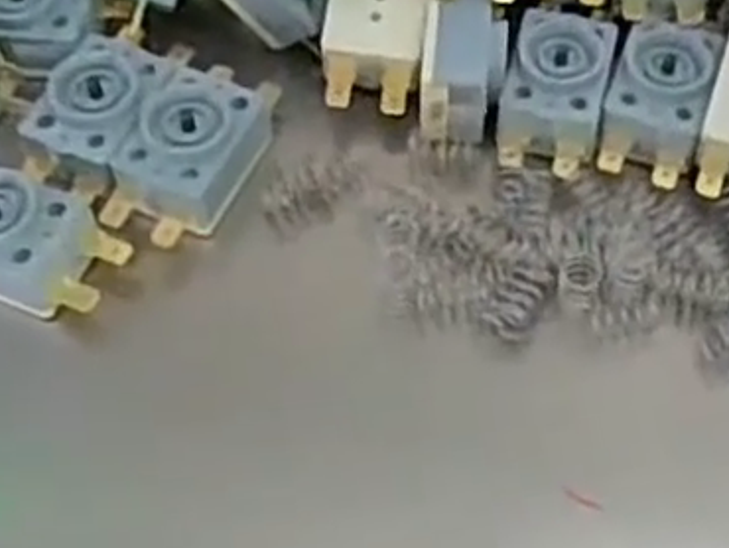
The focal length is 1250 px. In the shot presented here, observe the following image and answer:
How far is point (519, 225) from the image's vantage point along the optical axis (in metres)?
0.318

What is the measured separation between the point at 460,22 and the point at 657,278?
8.6 centimetres

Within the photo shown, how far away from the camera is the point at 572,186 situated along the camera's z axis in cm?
32.5

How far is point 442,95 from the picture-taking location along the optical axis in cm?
32.2

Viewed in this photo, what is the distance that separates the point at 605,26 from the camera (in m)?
0.338

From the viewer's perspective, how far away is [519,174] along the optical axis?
32.5cm

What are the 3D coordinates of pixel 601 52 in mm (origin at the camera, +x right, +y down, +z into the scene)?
(64, -59, 331)

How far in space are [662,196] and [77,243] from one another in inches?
5.85

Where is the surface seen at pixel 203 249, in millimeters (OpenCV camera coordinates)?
(-42, -6, 335)

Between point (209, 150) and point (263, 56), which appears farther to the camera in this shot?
point (263, 56)

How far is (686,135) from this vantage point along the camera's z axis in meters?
0.321

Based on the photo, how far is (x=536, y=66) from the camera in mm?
330

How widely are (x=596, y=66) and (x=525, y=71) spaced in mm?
19

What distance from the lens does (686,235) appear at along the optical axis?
31.5 cm

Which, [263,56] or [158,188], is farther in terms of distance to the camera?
[263,56]

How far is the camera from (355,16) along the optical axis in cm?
33.9

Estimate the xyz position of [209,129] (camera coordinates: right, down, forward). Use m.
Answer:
(-0.039, -0.037, 0.324)

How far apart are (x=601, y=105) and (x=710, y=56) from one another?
3.2cm

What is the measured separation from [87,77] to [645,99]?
0.145 metres

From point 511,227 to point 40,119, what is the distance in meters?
0.124
